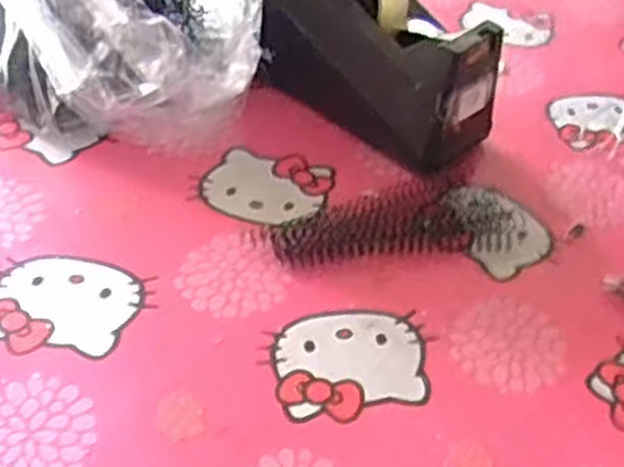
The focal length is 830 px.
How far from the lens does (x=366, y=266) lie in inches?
19.52

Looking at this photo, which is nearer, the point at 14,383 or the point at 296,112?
the point at 14,383

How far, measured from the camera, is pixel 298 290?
0.479m

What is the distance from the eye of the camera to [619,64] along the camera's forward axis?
0.715m

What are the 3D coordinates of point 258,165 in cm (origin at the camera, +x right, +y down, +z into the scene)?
(-3.6, -4.6, 55.9)

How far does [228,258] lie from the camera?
49.3cm

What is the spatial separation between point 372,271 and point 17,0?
289mm

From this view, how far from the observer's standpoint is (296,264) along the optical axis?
1.617 ft

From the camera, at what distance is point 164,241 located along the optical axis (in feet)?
1.633

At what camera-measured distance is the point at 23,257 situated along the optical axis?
0.477 metres

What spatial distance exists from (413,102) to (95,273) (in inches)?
8.94

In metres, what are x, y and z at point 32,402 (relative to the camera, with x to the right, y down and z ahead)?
(-0.137, 0.083, 0.406)

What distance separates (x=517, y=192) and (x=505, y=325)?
12.7cm

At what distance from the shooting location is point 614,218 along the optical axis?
0.557 m

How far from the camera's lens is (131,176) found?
54.0 cm

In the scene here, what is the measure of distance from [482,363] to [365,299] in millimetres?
74

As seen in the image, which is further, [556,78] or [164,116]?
[556,78]

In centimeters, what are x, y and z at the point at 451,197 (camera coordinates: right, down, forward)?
(9.1, -2.4, 54.5)

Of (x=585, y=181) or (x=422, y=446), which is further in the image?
(x=585, y=181)

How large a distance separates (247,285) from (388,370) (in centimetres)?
9.5

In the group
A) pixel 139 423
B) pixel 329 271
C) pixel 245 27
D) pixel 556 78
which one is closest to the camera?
pixel 139 423

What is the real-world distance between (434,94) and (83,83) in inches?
8.68

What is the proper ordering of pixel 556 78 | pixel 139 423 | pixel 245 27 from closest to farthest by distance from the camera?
pixel 139 423 → pixel 245 27 → pixel 556 78
